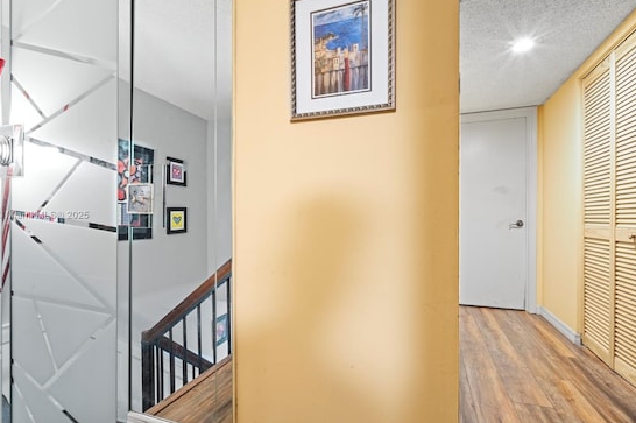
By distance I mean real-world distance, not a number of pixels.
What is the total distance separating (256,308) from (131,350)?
751 mm

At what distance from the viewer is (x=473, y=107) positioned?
3.57 m

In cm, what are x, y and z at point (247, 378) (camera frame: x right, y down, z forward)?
(-28, 66, 125)

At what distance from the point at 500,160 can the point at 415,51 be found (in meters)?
3.10

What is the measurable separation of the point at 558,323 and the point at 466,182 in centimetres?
164

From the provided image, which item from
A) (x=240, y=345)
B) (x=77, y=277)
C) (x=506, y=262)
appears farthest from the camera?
(x=506, y=262)

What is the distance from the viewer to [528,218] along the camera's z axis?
138 inches

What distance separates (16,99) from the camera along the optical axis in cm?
167

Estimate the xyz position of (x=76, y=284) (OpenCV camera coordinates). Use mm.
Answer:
(-1191, 361, 1552)

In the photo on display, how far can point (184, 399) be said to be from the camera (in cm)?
145

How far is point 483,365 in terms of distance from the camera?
7.44 feet

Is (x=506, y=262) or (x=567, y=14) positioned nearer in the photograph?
(x=567, y=14)

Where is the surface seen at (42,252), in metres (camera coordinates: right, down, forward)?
(-1.40, 0.21, 1.60)

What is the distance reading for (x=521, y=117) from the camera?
3.56 m

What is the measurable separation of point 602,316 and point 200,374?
2.76 m

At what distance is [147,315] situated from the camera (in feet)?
4.87

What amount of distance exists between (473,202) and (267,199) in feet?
10.4

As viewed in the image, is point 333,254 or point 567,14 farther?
point 567,14

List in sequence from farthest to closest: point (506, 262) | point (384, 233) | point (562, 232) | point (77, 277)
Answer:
point (506, 262) → point (562, 232) → point (77, 277) → point (384, 233)

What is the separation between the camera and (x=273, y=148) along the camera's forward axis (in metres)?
1.22

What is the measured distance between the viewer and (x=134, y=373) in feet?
4.90

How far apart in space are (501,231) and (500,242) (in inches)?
5.1

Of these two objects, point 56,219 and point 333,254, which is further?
point 56,219
